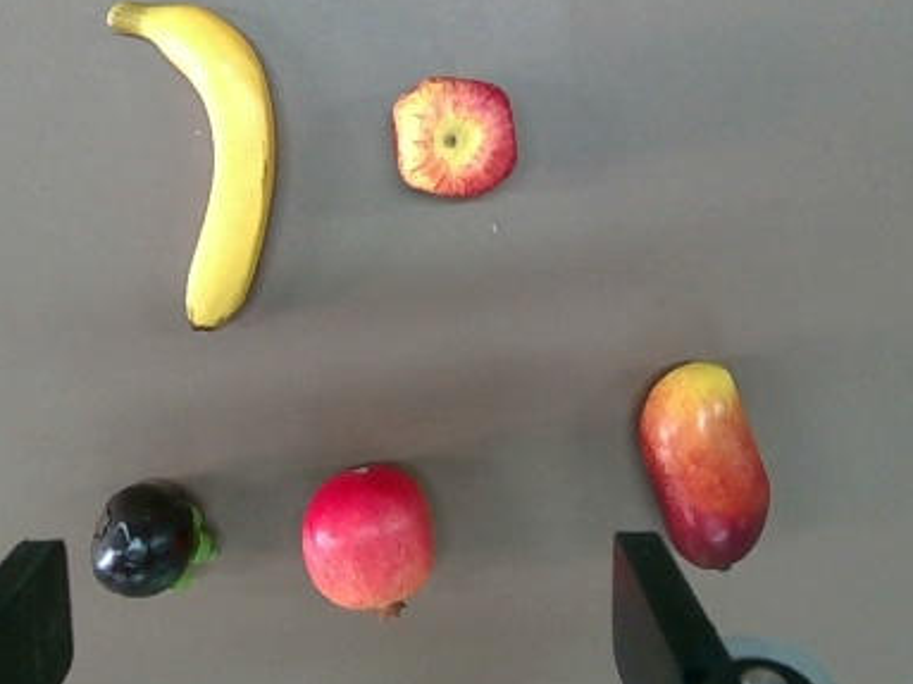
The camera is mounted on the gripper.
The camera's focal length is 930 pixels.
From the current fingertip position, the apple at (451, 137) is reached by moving 33 mm to the right, 71 mm up and 319 mm forward.
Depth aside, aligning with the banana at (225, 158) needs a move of 89 mm to the left and 59 mm up.
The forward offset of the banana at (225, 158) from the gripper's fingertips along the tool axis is 350 mm.
